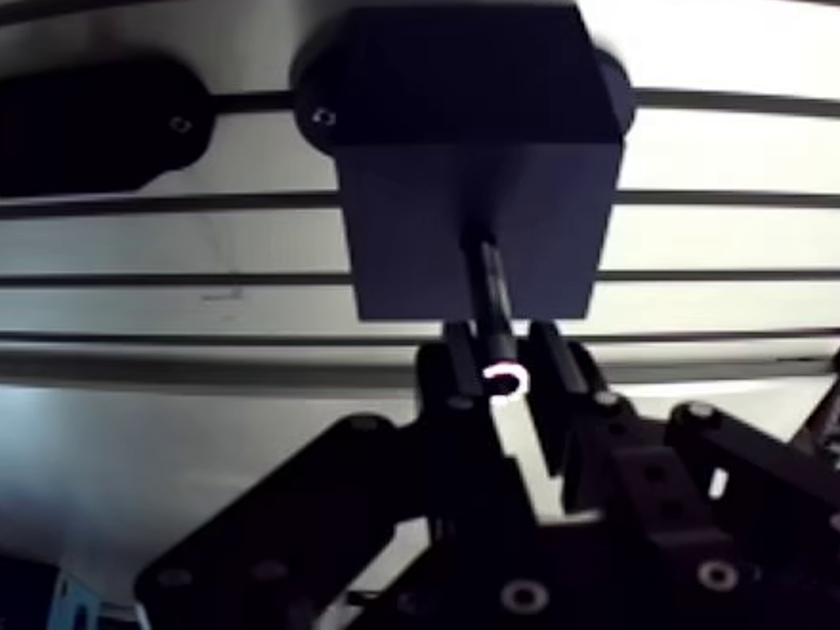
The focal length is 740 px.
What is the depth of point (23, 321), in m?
0.38
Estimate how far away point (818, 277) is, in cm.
31.5
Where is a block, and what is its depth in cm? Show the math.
Location: (472, 142)
Endpoints: (335, 162), (621, 162)
Apparent size = 621 - 335 = 286 px
Physical size ≈ 7.4 cm
Distance from the camera = focal length · physical size / apparent size = 740 · 7.4 / 286 = 19.1 cm
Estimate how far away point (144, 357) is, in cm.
39.9
